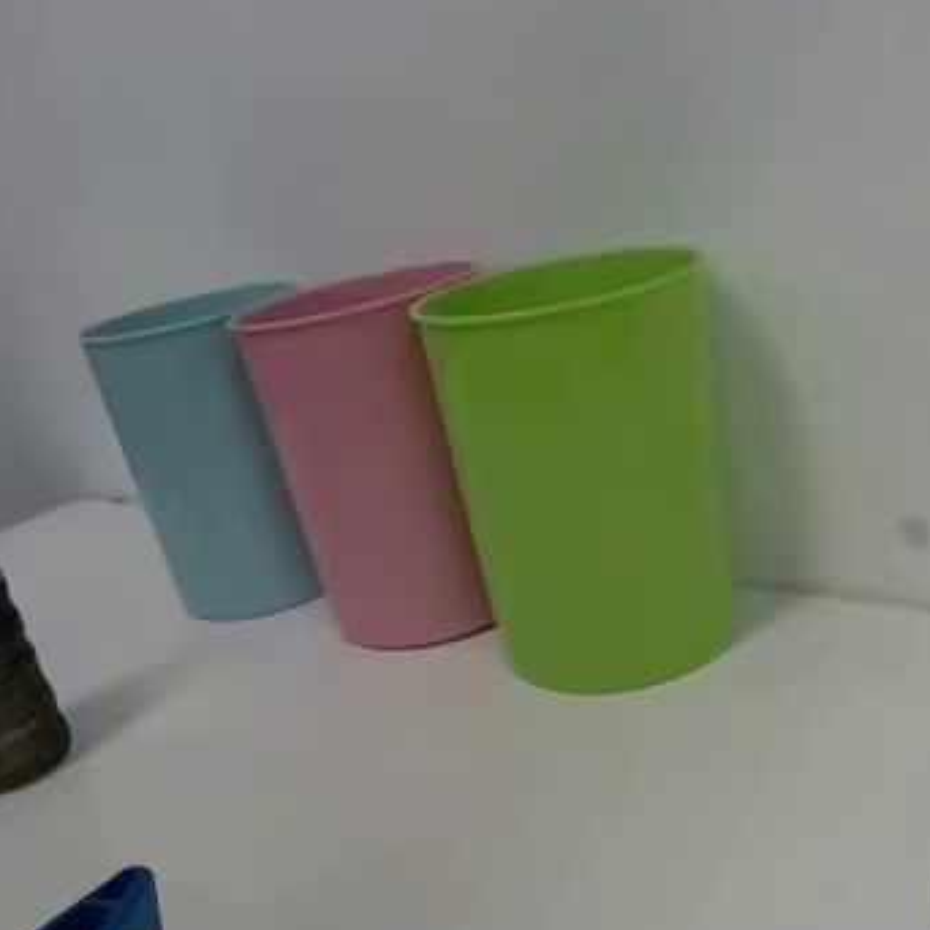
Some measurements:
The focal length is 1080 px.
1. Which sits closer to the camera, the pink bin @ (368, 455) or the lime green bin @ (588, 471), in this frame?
the lime green bin
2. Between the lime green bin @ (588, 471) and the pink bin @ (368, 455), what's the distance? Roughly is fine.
16 cm
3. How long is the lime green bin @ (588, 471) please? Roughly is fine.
25 cm
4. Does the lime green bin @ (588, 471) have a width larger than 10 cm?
yep
